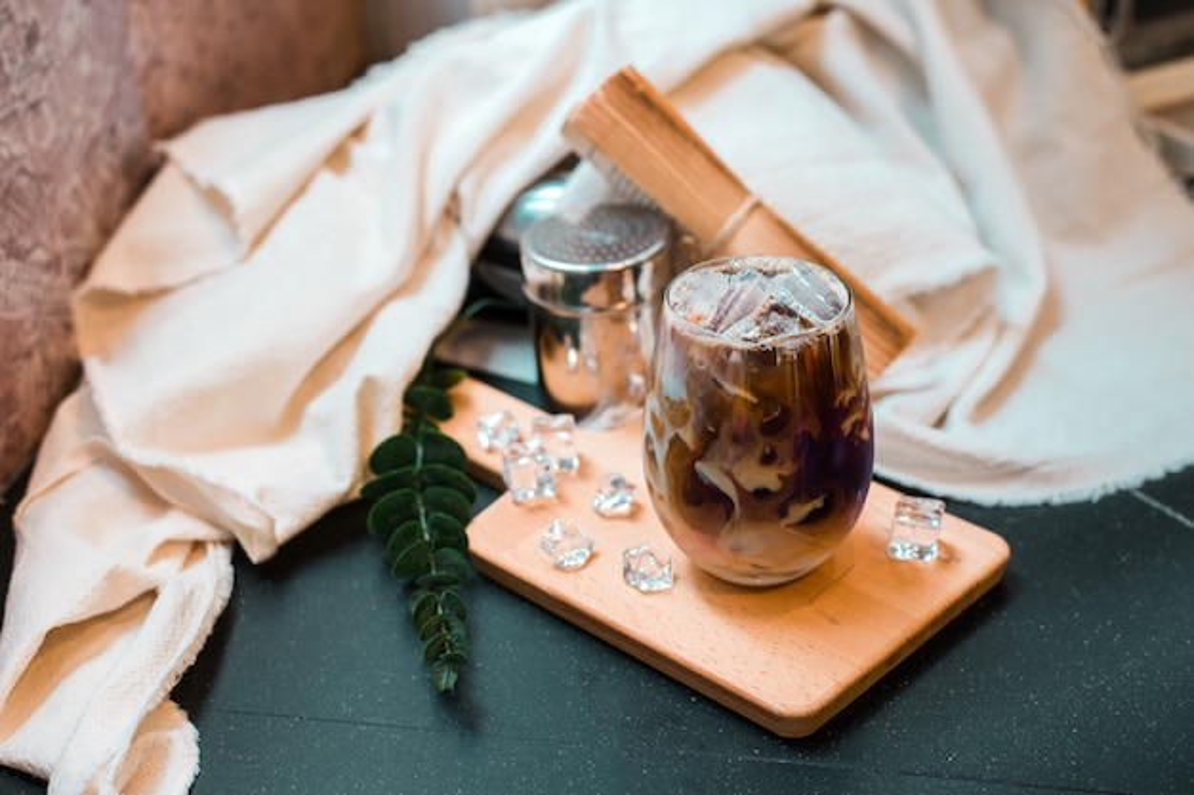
> From this vantage point, how far off is the eucalyptus branch at [430, 513]?
0.915 meters
> Check whether the eucalyptus branch at [430, 513] measures more than 0.03 meters from side to side. Write 1 for yes and 0 for no.
1
> Do you know how wide the glass of iced coffee at [758, 416] is?
0.084 meters
> What size is the shaker lid at [596, 256] along its longest edge?
0.065 meters
> How far is it from the wooden serving board at [712, 614] over to the glass of iced coffee at [758, 416]?
0.094 meters
